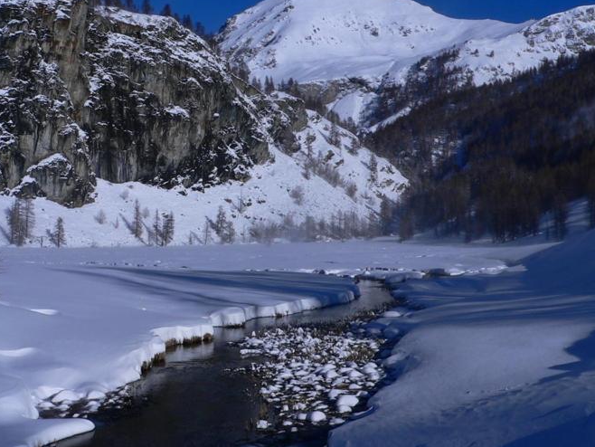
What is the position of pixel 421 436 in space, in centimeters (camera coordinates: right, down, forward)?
(236, 405, 1015)

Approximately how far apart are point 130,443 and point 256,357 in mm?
8775

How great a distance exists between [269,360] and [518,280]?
26910 millimetres

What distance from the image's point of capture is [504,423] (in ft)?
31.2

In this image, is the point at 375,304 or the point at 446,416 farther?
the point at 375,304

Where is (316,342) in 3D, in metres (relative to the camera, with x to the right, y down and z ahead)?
(0.83, 5.05, 22.68)

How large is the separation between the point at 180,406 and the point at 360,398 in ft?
16.9

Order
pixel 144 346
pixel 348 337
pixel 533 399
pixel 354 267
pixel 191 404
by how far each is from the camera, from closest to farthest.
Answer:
pixel 533 399 → pixel 191 404 → pixel 144 346 → pixel 348 337 → pixel 354 267

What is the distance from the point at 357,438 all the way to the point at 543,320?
12380 millimetres

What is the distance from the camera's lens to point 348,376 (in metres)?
17.2

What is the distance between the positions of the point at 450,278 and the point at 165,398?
36.0 metres

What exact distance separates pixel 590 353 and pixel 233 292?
989 inches

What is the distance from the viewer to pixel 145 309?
26924 mm

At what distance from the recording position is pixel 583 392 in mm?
9649

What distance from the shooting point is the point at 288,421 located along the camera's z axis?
1373 cm

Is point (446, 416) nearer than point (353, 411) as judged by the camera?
Yes

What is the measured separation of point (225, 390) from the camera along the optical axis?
55.4 ft

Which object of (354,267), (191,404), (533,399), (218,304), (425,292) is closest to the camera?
(533,399)

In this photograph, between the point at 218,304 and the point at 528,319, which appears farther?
the point at 218,304

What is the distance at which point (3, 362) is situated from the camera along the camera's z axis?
15.8 m

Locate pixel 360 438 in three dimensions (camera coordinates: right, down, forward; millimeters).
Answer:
(1283, 4388, 10924)

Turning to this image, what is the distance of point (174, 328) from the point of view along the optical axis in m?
23.4

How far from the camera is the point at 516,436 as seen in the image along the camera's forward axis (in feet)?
28.9
